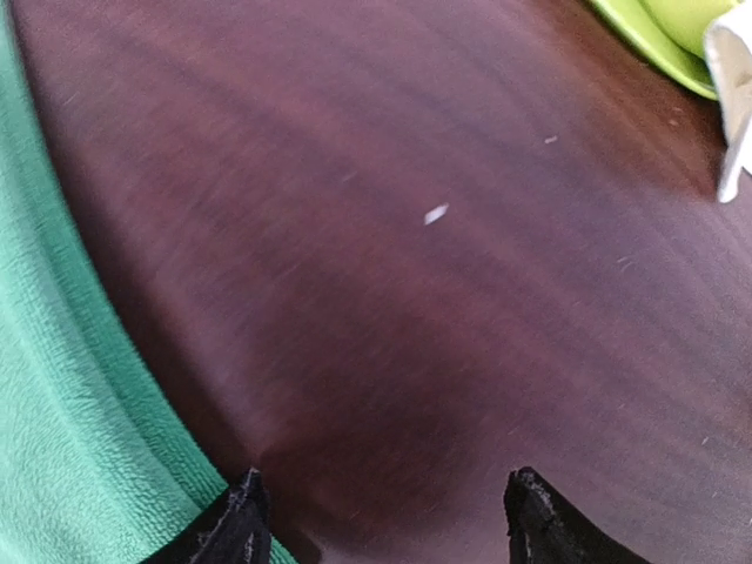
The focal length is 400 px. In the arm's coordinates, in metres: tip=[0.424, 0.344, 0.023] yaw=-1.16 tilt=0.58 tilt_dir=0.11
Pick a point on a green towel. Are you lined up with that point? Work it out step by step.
Green towel: at (106, 476)
Where the gripper would land: (381, 480)
Gap right in the picture ~ -0.072 m
Gap up in the picture ~ 0.004 m
Picture right, in the arm's axes = (cos(yaw), sin(yaw)) = (cos(-1.16), sin(-1.16)) = (0.399, -0.917)
Picture up, in the arm's axes = (-sin(yaw), cos(yaw)) = (0.917, 0.399)
Move = gap right * picture right + gap up * picture up = -0.072 * (0.399, -0.917) + 0.004 * (0.917, 0.399) = (-0.025, 0.068) m
Target = tip + move = (0.424, 0.344) + (-0.025, 0.068) = (0.399, 0.412) m
Distance to move = sqrt((-0.025)**2 + 0.068**2) = 0.072 m
Lined up (within 0.02 m)? 0.072 >= 0.02, so no
